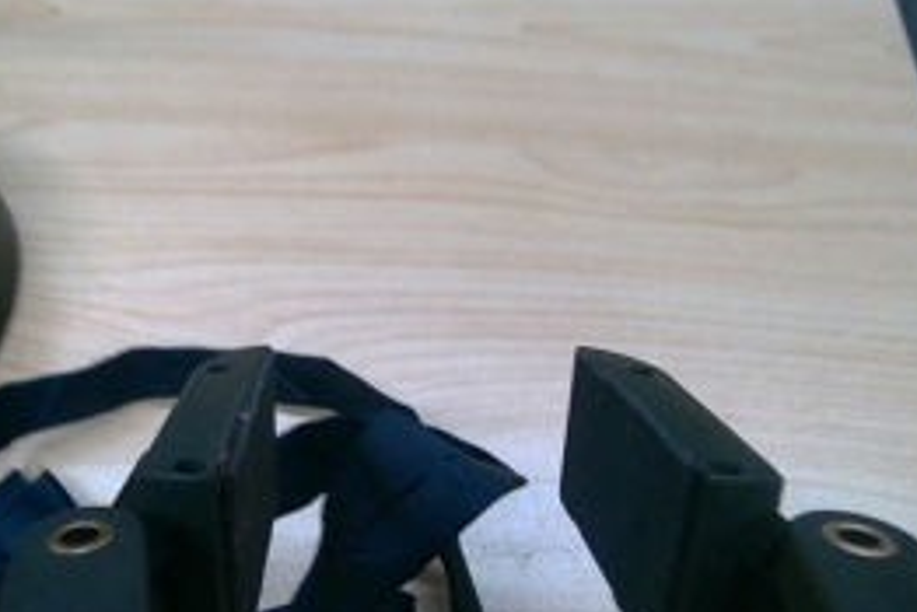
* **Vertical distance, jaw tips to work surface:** 62mm
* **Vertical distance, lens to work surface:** 162mm
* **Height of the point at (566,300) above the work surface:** 0mm
